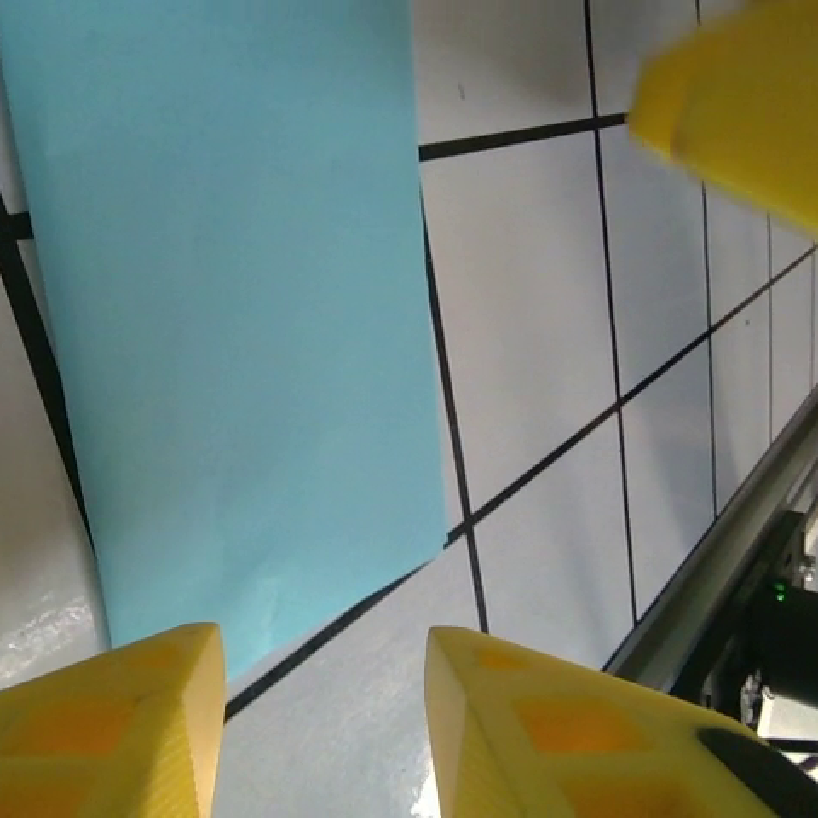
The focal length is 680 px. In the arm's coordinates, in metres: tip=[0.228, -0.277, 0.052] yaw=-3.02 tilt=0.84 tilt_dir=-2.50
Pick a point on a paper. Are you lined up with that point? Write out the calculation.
Paper: at (218, 149)
Going straight down, the gripper lands at: (159, 584)
Error right in the picture ≈ 0.013 m
Error up in the picture ≈ 0.081 m
Picture right, in the arm's axes = (cos(yaw), sin(yaw)) = (cos(-3.02), sin(-3.02)) = (-0.993, -0.121)
Picture up, in the arm's axes = (-sin(yaw), cos(yaw)) = (0.121, -0.993)
Move = error right · picture right + error up · picture up = 0.013 · (-0.993, -0.121) + 0.081 · (0.121, -0.993) = (-0.003, -0.082) m
New position = tip + move = (0.228, -0.277) + (-0.003, -0.082) = (0.225, -0.359) m
Distance to move = √((-0.003)² + (-0.082)²) = 0.082 m
Lined up (within 0.02 m)? 0.082 ≥ 0.02, so no
